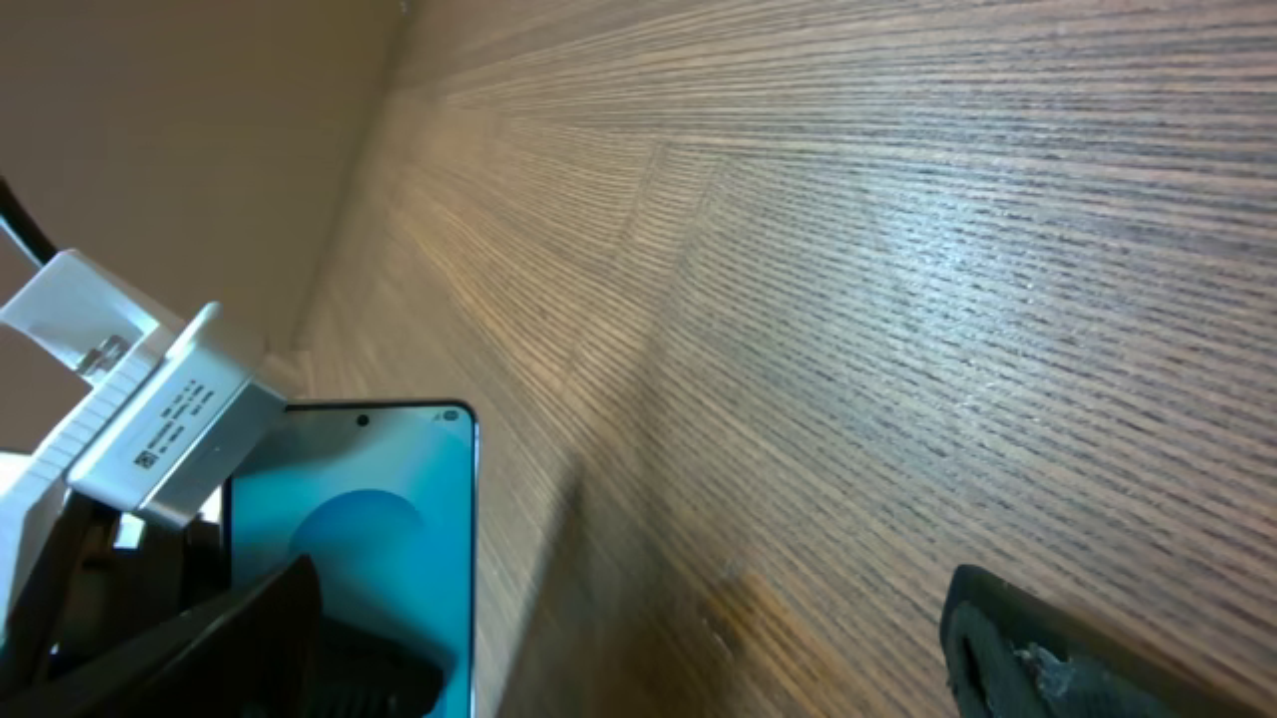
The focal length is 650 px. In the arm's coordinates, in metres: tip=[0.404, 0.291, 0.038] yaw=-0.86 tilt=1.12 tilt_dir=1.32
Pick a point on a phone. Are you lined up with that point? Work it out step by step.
Phone: at (348, 491)
Spot straight below the gripper: (832, 604)
Offset right in the picture ≈ -0.104 m
Offset up in the picture ≈ 0.029 m
Picture right, in the arm's axes = (cos(yaw), sin(yaw)) = (cos(-0.86), sin(-0.86)) = (0.652, -0.758)
Picture up, in the arm's axes = (-sin(yaw), cos(yaw)) = (0.758, 0.652)
Move = offset right × picture right + offset up × picture up = -0.104 × (0.652, -0.758) + 0.029 × (0.758, 0.652) = (-0.046, 0.098) m
Target = tip + move = (0.404, 0.291) + (-0.046, 0.098) = (0.358, 0.389) m
Length of the move = √((-0.046)² + 0.098²) = 0.108 m
Lined up (within 0.02 m)? 0.108 ≥ 0.02, so no
